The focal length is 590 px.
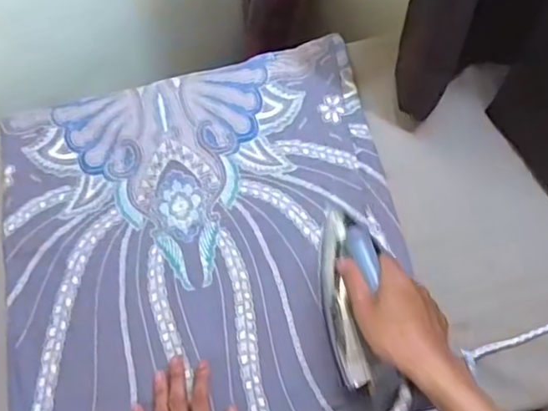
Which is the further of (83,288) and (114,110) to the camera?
(114,110)

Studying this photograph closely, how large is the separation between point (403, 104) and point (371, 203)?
0.117 m

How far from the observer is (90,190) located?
0.700m

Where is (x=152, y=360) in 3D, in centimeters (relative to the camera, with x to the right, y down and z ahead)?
(-12.7, 16.4, 62.3)

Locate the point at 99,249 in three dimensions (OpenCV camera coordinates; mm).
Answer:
(-194, 50, 673)

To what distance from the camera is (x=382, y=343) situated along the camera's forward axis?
48.7cm

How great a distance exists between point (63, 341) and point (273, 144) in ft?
1.039

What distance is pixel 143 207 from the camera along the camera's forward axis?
0.680 m

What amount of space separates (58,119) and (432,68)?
0.437 m

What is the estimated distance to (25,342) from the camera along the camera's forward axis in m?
0.637

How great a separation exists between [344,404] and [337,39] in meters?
0.438

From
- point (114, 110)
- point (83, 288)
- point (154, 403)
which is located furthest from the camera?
point (114, 110)

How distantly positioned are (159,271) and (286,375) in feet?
0.593

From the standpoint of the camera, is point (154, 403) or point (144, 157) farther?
point (144, 157)

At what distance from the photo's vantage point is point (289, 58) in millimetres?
733

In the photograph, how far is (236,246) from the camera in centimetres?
65.8

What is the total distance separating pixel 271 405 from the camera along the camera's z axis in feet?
1.944

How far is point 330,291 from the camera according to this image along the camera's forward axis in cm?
62.3

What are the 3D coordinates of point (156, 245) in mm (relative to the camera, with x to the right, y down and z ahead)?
(-130, 45, 666)

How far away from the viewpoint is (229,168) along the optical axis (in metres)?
0.688

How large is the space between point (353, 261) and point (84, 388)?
1.030 ft

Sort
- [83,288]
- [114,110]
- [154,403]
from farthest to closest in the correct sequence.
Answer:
[114,110]
[83,288]
[154,403]
